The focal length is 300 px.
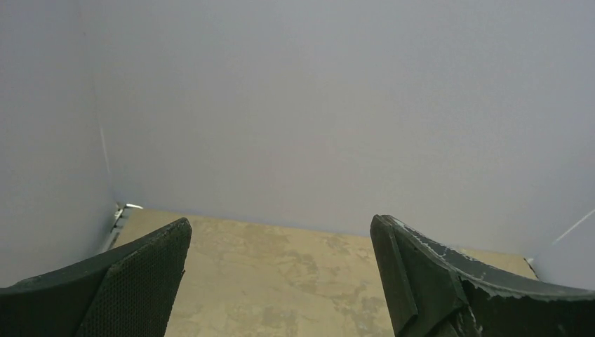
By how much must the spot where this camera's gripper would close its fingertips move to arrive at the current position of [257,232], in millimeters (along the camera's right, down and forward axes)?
(-102, 128, 598)

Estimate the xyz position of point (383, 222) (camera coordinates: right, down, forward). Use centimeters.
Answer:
(3.7, 2.4, 13.8)

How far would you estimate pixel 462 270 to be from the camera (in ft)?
0.280

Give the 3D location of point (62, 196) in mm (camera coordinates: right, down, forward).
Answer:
(-397, 41, 492)

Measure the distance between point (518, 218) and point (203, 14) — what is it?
89.9 cm

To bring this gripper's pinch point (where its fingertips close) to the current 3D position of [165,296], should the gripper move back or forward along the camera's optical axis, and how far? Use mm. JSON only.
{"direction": "back", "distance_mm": 30}

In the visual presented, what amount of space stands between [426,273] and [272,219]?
0.689 meters

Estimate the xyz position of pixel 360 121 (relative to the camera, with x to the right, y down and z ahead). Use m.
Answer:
(0.118, -0.099, 0.605)

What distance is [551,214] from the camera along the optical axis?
0.803 meters

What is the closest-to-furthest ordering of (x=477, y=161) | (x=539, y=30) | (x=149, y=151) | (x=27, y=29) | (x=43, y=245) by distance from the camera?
(x=27, y=29) < (x=43, y=245) < (x=539, y=30) < (x=149, y=151) < (x=477, y=161)

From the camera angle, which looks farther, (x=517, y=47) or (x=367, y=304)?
(x=367, y=304)

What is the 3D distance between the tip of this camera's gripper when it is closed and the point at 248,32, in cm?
43.5

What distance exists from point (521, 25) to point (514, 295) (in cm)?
61.1

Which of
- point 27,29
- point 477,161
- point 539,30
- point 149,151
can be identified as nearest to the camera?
point 27,29

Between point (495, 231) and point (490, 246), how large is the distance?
7.3 cm

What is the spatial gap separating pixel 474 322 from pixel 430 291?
0.078 feet

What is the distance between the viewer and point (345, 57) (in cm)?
52.5

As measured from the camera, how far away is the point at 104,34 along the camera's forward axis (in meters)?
0.485

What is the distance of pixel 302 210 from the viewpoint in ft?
2.482

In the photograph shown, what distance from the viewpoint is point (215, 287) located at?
61.5 cm

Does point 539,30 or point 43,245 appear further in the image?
point 539,30

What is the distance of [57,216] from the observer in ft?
1.605

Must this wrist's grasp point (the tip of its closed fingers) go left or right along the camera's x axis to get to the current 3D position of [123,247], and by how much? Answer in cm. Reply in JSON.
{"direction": "left", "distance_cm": 5.3}

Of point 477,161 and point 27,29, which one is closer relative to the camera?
point 27,29

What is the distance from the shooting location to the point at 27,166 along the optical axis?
0.407 meters

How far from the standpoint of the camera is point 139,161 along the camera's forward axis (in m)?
0.646

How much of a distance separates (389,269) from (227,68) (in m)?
0.486
